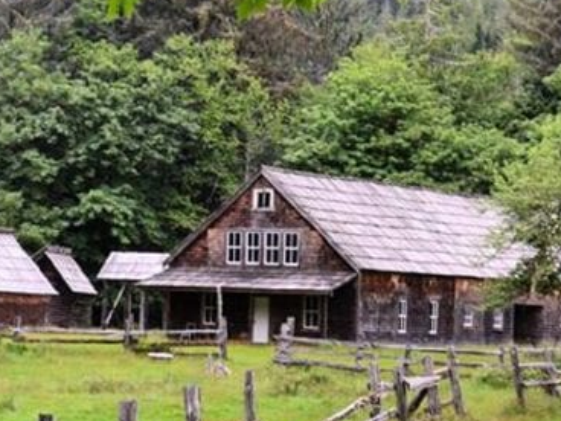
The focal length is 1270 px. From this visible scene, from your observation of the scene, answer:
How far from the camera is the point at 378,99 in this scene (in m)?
68.9

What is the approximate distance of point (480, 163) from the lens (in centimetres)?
6872

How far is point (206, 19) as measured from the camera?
74.0 meters

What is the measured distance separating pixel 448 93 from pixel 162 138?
18.1 meters

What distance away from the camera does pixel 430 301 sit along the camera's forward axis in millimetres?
51970

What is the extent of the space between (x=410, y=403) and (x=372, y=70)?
47.8 m

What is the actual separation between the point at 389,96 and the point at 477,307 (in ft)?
61.0

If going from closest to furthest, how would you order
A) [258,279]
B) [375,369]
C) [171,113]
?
[375,369]
[258,279]
[171,113]

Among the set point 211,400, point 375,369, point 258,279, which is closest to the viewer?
point 375,369

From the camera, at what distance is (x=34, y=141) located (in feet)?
215

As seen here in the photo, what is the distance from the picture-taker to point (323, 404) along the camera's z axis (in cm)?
2666

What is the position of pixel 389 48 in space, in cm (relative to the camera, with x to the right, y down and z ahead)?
(654, -978, 7650)

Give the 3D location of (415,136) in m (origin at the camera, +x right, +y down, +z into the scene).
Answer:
(7.28, -4.04, 69.35)

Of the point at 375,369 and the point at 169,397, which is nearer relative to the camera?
the point at 375,369

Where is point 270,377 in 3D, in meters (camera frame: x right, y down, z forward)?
(-0.27, 4.24, 32.99)

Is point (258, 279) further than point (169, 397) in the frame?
Yes

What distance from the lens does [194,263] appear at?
53.3m

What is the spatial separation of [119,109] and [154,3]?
12.2 metres

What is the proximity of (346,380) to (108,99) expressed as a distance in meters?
36.2

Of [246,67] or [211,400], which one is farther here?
[246,67]

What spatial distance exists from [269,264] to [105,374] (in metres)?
17.8

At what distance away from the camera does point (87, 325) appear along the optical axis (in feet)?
210

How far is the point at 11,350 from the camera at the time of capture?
42432 millimetres
